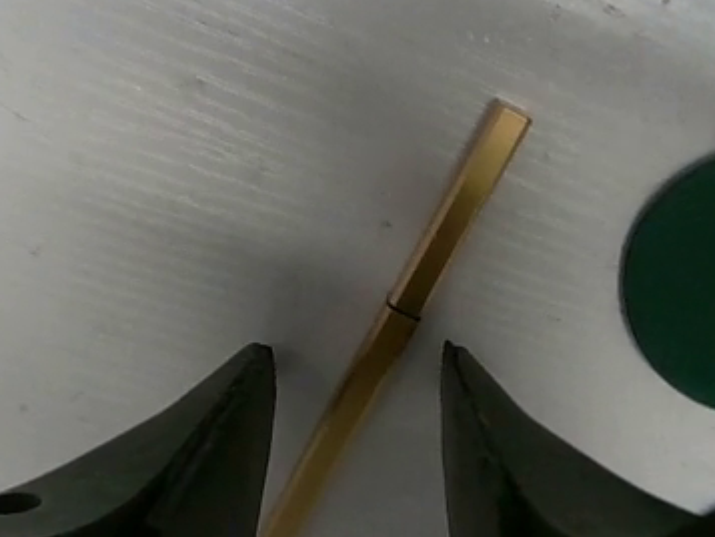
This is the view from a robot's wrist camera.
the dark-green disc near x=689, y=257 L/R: right
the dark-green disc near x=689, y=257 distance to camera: 5.3 in
